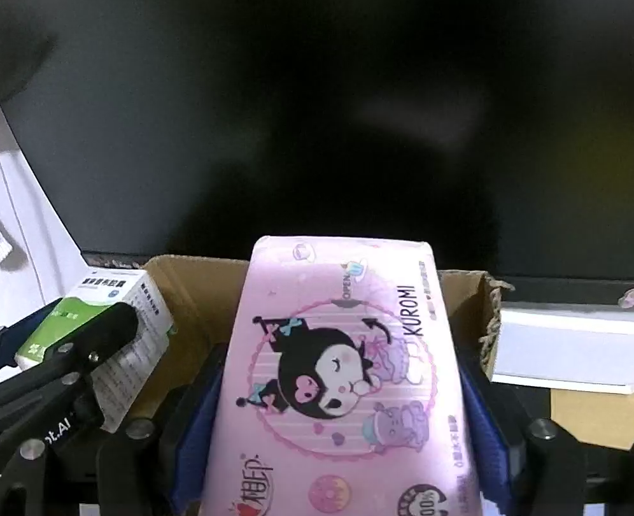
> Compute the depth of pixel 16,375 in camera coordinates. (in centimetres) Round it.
11 cm.
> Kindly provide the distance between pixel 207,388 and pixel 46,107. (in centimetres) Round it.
26 cm.
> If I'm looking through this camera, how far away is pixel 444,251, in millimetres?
190 mm.
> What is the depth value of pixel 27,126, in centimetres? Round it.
24 cm.
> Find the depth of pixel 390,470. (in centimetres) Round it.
8 cm.
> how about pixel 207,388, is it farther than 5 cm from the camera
Yep.
